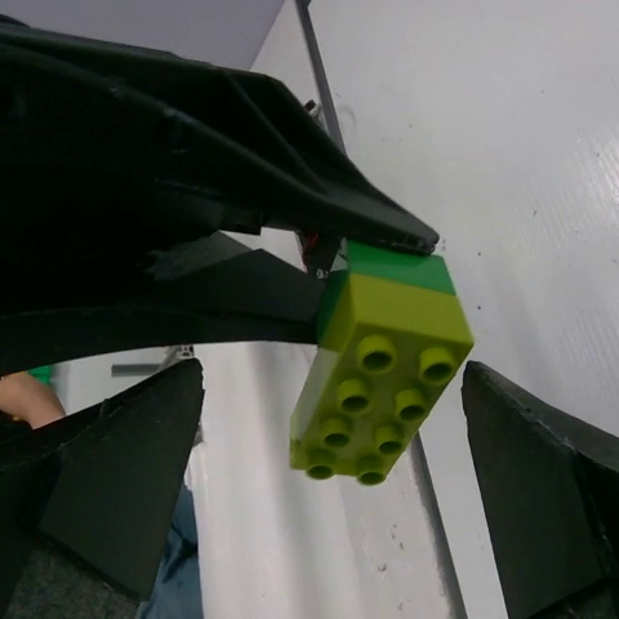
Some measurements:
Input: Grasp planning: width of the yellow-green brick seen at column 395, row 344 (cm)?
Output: 3.3 cm wide.
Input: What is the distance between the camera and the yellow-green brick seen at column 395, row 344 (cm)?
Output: 12.1 cm, roughly.
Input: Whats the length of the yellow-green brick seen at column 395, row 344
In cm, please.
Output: 5.7 cm or so.
